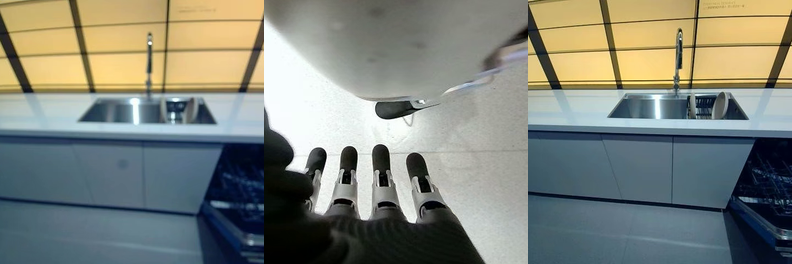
[request] farther from camera: the point at [335, 101] or the point at [514, 263]?
[reply] point at [514, 263]
[request] What's the depth of the point at [401, 167] in this frame (centimetres)? Just the number.
[reply] 69.4
[request] How much is the distance from the point at [335, 101] to the point at [476, 118] (centimetres)? Just the number.
[reply] 41.8
[request] Where along the depth axis is the point at [329, 126], counting from the camera (centimetres)? Just the number.
[reply] 64.1
[request] Tell me how far into the scene the point at [376, 131] sits, measured from the camera. Measure in centimetres. Just the number.
[reply] 66.8
